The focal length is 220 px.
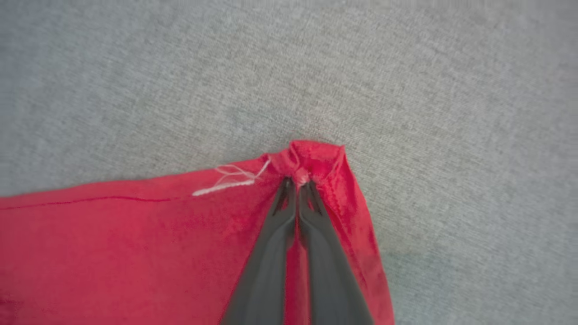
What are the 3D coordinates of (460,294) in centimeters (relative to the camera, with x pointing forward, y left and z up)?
(10.3, -8.3, -6.4)

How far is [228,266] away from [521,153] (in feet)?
0.473

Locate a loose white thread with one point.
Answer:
(230, 181)

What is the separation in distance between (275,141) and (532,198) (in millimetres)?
125

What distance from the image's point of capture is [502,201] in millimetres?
100

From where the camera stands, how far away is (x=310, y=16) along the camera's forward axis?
92 mm

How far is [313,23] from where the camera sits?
0.092m

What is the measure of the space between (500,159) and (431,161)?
34 millimetres

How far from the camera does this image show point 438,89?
0.313 feet

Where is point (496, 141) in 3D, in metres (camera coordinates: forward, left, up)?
(0.098, -0.095, 0.009)

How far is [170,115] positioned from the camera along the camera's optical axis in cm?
9.3

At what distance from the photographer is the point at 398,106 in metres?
0.095

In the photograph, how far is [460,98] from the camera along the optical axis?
0.315 ft

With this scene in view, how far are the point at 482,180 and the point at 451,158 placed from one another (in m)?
0.019

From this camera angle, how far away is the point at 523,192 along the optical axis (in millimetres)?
100
